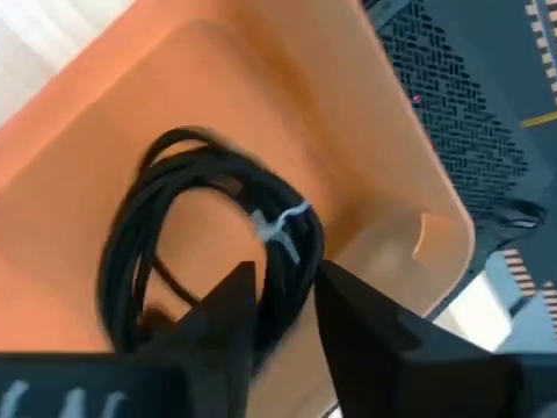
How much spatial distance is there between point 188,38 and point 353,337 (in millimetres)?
112

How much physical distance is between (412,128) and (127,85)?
9.5 centimetres

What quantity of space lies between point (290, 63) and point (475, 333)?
0.229m

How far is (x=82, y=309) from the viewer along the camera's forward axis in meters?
0.144

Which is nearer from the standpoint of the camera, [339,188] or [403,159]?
[403,159]

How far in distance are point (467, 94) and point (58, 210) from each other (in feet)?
1.885

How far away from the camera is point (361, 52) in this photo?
0.326 ft

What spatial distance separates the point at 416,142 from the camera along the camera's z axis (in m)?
0.113

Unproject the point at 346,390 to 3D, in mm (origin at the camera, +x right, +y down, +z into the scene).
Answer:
(14, 39, 81)

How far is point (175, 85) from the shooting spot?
0.134m

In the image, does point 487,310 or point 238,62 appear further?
point 487,310

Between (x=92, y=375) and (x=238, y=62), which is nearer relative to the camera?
(x=92, y=375)

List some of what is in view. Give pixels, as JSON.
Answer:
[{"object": "coiled black cable", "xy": [204, 251]}]

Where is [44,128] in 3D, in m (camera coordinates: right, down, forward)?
(-0.080, -0.028, 0.121)

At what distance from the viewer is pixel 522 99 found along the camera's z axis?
2.394ft

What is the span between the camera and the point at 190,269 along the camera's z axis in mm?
157

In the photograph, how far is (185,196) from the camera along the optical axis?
0.147m

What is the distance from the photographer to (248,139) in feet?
0.497
